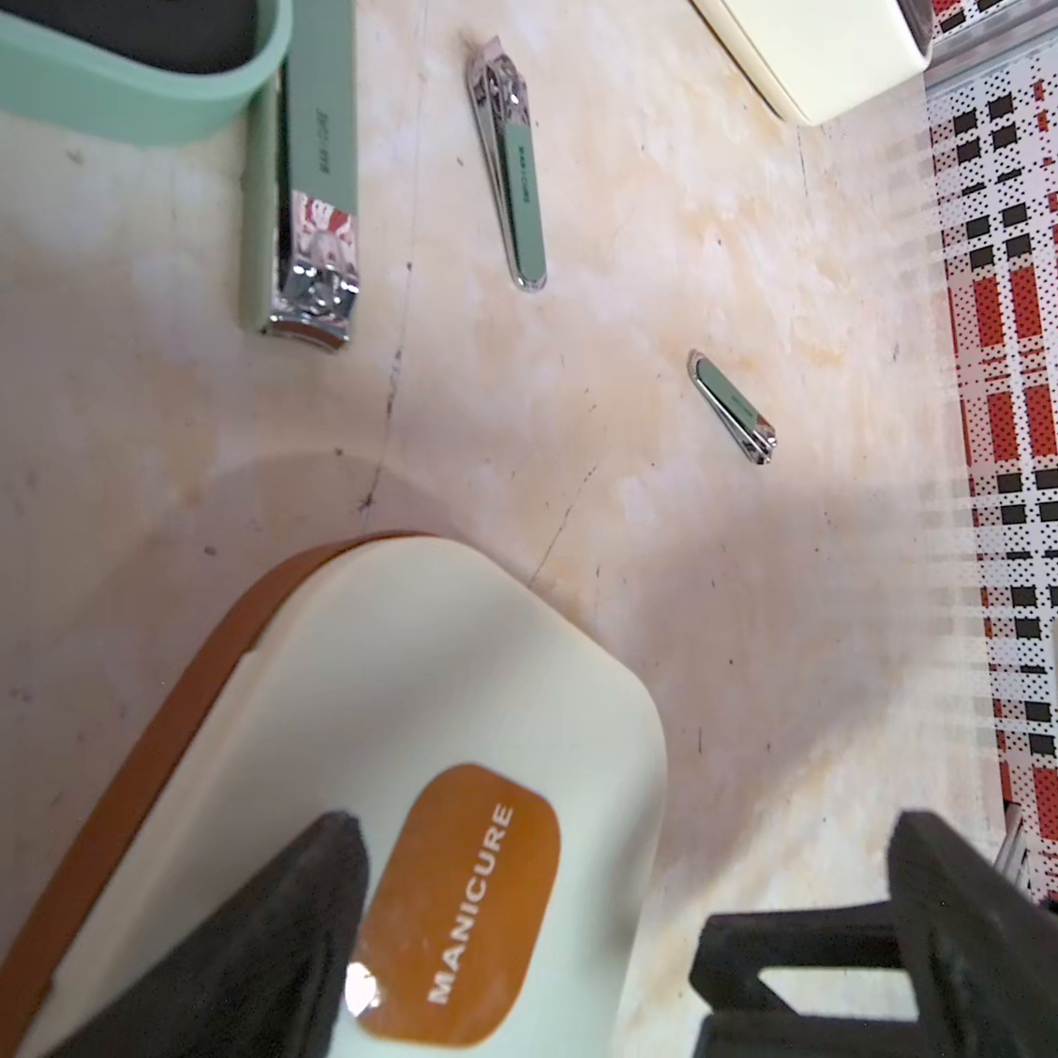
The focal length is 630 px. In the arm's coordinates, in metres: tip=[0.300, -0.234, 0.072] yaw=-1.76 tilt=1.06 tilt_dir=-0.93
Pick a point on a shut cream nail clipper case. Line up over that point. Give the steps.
Shut cream nail clipper case: at (394, 760)
Spot straight below the gripper: (464, 807)
Gap right in the picture: about -0.015 m
Gap up in the picture: about 0.009 m
Picture right, in the arm's axes = (cos(yaw), sin(yaw)) = (cos(-1.76), sin(-1.76)) = (-0.188, -0.982)
Picture up, in the arm's axes = (-sin(yaw), cos(yaw)) = (0.982, -0.188)
Move = gap right * picture right + gap up * picture up = -0.015 * (-0.188, -0.982) + 0.009 * (0.982, -0.188) = (0.012, 0.013) m
Target = tip + move = (0.300, -0.234) + (0.012, 0.013) = (0.312, -0.221) m
Distance to move = sqrt(0.012^2 + 0.013^2) = 0.018 m
Lined up before the move (within 0.02 m)? 0.018 < 0.02, so yes
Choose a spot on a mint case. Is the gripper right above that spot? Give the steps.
Mint case: at (7, 30)
Spot straight below the gripper: (464, 807)
Gap right in the picture: about -0.080 m
Gap up in the picture: about 0.100 m
Picture right, in the arm's axes = (cos(yaw), sin(yaw)) = (cos(-1.76), sin(-1.76)) = (-0.188, -0.982)
Picture up, in the arm's axes = (-sin(yaw), cos(yaw)) = (0.982, -0.188)
Move = gap right * picture right + gap up * picture up = -0.080 * (-0.188, -0.982) + 0.100 * (0.982, -0.188) = (0.113, 0.060) m
Target = tip + move = (0.300, -0.234) + (0.113, 0.060) = (0.413, -0.174) m
Distance to move = sqrt(0.113^2 + 0.060^2) = 0.128 m
Lined up (within 0.02 m)? 0.128 >= 0.02, so no
